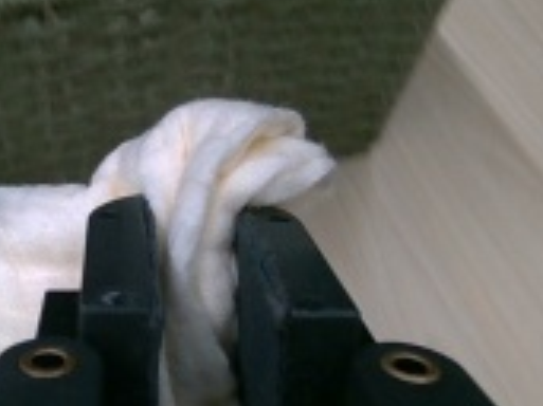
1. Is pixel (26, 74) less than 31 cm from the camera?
yes
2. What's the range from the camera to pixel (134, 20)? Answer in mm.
about 206 mm
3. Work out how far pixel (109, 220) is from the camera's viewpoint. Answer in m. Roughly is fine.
about 0.09 m
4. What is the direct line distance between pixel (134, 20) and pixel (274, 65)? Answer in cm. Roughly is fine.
about 6 cm
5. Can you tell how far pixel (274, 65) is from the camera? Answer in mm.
about 249 mm
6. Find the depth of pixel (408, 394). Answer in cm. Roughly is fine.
about 7 cm
